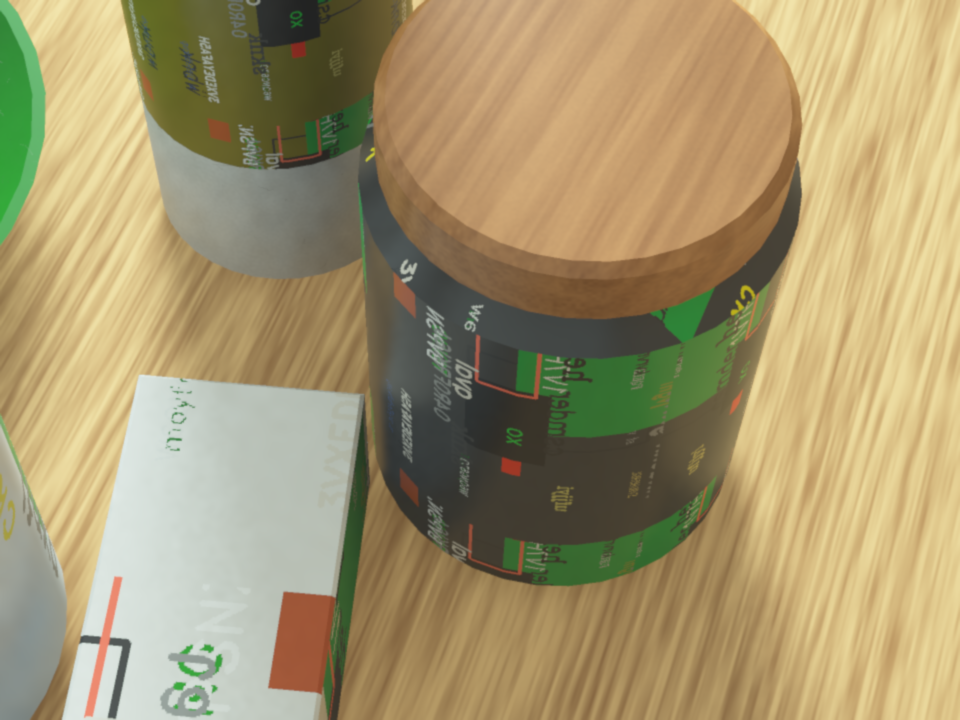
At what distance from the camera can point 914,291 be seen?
1.354ft

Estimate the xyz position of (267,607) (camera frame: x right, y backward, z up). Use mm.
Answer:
(-38, -327, -45)

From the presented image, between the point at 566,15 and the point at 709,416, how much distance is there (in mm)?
76

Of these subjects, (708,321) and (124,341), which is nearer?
(708,321)

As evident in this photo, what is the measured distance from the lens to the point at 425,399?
323 mm

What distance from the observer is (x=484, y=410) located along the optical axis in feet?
1.026

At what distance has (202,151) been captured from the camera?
0.377m

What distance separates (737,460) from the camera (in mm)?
388

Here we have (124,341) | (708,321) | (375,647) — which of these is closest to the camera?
(708,321)

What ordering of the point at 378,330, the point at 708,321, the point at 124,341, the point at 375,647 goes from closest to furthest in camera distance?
the point at 708,321 < the point at 378,330 < the point at 375,647 < the point at 124,341

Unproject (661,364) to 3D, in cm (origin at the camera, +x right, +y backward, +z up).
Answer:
(3.0, -29.8, -0.1)

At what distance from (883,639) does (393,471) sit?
105mm

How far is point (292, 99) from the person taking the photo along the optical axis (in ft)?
1.179

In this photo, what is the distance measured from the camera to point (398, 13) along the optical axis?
1.192 feet

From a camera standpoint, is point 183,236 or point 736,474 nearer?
point 736,474

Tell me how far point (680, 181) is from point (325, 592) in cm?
10.2

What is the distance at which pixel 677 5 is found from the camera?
30.7cm

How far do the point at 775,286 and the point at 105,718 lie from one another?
138 mm

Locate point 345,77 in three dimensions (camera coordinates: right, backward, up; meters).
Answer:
(-0.027, -0.361, 0.056)

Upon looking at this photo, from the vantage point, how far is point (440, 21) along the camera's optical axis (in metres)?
0.304

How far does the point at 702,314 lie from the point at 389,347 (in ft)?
0.199

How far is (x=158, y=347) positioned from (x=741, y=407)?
0.440 feet
